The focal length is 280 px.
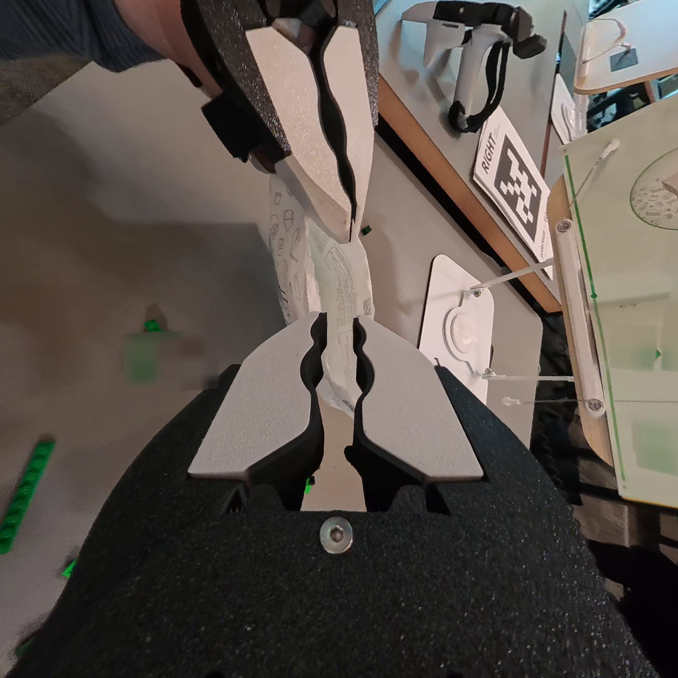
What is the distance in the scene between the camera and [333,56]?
0.420 ft

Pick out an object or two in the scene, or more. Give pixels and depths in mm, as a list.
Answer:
- controller (473,73): 395 mm
- bag (345,279): 162 mm
- marker card (513,187): 521 mm

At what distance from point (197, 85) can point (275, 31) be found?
7.0 cm

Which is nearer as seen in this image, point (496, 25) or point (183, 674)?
point (183, 674)

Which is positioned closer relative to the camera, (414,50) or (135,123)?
(135,123)

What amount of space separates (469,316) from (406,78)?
35.0cm

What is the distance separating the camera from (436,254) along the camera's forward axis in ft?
1.478

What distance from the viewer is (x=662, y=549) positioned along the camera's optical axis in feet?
8.131

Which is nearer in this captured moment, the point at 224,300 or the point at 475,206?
the point at 224,300

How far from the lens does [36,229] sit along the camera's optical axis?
0.202 metres

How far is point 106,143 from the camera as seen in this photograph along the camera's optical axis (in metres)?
0.231

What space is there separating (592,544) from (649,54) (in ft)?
6.563

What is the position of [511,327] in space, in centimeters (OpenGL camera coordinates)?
(33.2, 2.1, -54.7)

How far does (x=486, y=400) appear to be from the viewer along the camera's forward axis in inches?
18.24

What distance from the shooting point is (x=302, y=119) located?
125 millimetres

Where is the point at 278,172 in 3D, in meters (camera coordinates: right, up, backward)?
(-0.029, 0.080, -0.137)

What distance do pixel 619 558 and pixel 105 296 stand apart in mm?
2173

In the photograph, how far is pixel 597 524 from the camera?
7.433ft
